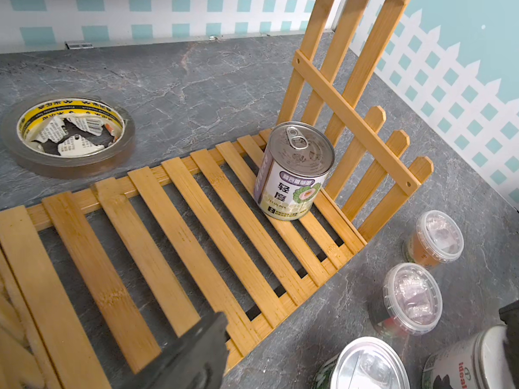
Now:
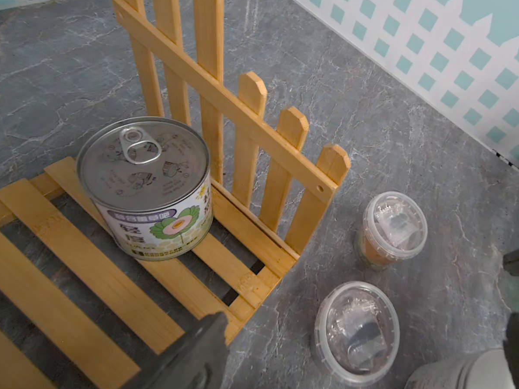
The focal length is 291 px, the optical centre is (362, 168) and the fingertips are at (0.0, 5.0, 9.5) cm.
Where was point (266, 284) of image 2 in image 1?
[344, 255]
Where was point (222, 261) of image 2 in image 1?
[317, 231]
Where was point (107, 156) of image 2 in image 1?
[281, 140]
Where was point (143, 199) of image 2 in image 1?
[300, 169]
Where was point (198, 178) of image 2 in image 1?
[328, 165]
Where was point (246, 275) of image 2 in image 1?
[332, 245]
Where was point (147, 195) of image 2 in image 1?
[302, 167]
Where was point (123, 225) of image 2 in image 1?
[282, 184]
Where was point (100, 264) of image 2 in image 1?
[245, 211]
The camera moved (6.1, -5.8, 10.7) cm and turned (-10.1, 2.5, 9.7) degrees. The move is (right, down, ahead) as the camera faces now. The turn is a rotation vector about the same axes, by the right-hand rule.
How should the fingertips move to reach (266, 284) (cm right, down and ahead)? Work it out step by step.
Match in image 1: (344, 255)
Lens distortion: small
With the camera's turn undone = (344, 255) rotated by (10.1, -2.5, -9.7) degrees = (342, 205)
Shift in y = 205 - 284 = -79 px
Pixels from centre = 205 - 168 = 37 px
Depth = (focal length * move down - pixels from centre * move ahead) / shift = (291 * (-5.8) - 37 * 10.7) / (-79) = (-1687.8 - 395.9) / (-79) = -2083.7 / (-79) = 26.4 cm
Right of the camera: about -8.8 cm
Down from the camera: about 9.9 cm
Offset = (right, down, depth) - fingertips = (-8.8, 9.9, 26.4) - (0.0, 5.0, 9.5) = (-8.8, 4.9, 16.9) cm
Between the fingers? no
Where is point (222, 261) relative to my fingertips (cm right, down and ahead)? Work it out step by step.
Match in image 1: (317, 231)
Lens distortion: small
With the camera's turn undone = (317, 231) rotated by (10.1, -2.5, -9.7) degrees = (312, 187)
Shift in x = 312 - 222 = 90 px
Pixels from centre = 312 - 362 = -50 px
Depth = (focal length * move right - pixels from centre * move ahead) / shift = (291 * 6.1 - (-50) * 10.7) / 90 = (1775.1 - (-535)) / 90 = 2310.1 / 90 = 25.7 cm
Right of the camera: about -12.5 cm
Down from the camera: about 7.7 cm
Offset = (right, down, depth) - fingertips = (-12.5, 7.7, 25.7) - (0.0, 5.0, 9.5) = (-12.5, 2.7, 16.2) cm
Between the fingers? no
